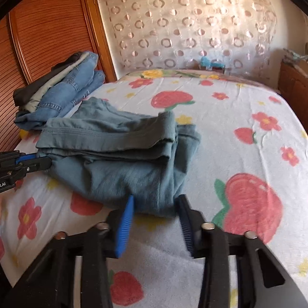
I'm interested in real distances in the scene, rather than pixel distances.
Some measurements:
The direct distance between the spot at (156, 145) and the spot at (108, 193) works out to 2.5 inches.
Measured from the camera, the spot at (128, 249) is 4.2 inches away.
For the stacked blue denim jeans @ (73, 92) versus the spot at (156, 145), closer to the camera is the spot at (156, 145).
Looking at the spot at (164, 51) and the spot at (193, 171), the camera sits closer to the spot at (193, 171).
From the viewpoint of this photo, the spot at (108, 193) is 5.2 inches away.
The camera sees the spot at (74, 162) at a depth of 6.5 inches.
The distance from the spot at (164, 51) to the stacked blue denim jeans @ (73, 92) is 66.9 inches.
